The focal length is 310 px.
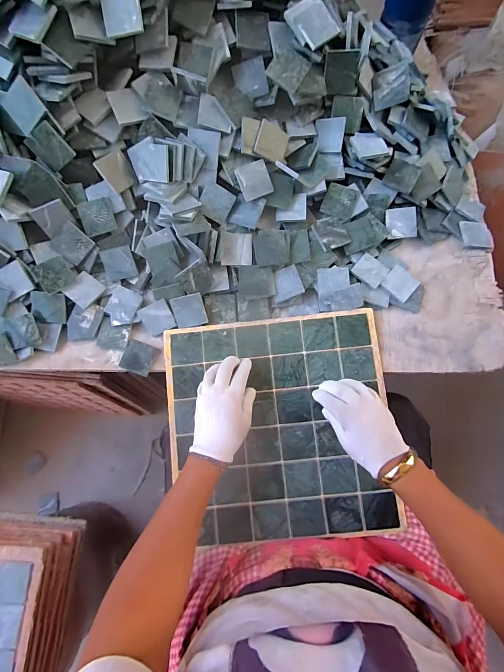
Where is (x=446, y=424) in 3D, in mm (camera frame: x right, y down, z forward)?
(596, 272, 958)

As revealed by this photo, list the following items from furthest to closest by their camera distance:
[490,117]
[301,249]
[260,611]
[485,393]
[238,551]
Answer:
[485,393] > [490,117] > [301,249] > [238,551] > [260,611]

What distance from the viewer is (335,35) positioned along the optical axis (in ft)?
1.447

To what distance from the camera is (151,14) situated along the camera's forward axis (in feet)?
1.375

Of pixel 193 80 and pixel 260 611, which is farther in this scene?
pixel 193 80

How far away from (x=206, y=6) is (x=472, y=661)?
923mm

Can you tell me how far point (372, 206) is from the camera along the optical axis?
517 mm

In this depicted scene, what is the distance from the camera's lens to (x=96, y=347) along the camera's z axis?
53.2 cm

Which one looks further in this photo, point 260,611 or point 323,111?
point 323,111

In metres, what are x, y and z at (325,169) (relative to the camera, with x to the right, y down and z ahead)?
(0.119, -0.270, 0.506)

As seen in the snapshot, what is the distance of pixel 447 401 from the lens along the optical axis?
0.959 m

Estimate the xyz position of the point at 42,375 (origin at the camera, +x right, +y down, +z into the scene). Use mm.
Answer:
(-446, 83, 666)

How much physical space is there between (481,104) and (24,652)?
1312 mm

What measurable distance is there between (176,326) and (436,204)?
49.4cm

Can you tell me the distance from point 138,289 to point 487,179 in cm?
87.8

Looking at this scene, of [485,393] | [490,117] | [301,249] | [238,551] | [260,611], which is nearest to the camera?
[260,611]

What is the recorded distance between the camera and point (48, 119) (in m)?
0.429

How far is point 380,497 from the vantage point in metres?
0.450

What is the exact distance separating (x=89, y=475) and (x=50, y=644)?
504 millimetres

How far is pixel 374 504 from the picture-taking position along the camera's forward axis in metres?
0.450

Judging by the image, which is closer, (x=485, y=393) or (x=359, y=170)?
(x=359, y=170)

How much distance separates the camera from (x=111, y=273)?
1.743 feet

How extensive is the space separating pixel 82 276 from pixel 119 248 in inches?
3.18
